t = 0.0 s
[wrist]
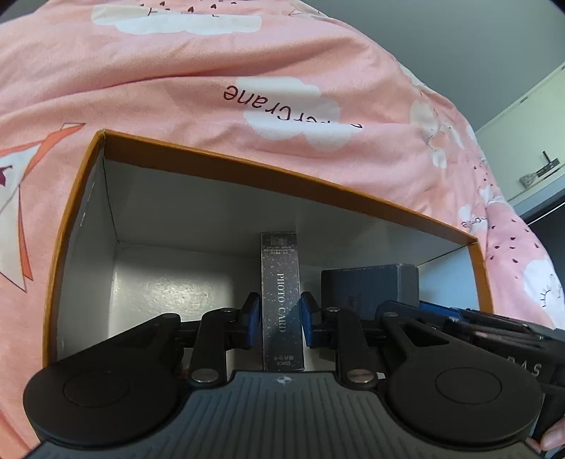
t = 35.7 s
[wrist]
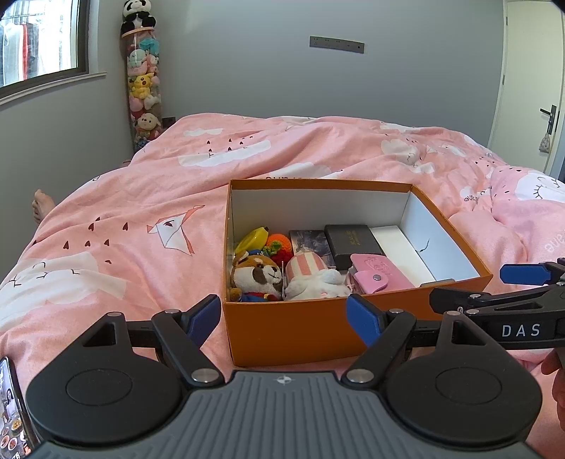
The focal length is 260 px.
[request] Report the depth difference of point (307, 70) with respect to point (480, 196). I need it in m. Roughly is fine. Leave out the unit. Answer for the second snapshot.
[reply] 1.09
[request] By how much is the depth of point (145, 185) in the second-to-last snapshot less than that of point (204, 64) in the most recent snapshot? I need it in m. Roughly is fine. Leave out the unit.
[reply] 1.52
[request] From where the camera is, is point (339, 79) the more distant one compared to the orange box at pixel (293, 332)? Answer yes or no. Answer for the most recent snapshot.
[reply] yes
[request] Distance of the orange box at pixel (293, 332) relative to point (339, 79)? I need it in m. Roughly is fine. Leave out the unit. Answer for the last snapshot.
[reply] 2.01
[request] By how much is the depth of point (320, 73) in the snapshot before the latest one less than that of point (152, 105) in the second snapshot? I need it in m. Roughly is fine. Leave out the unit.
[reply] 1.37
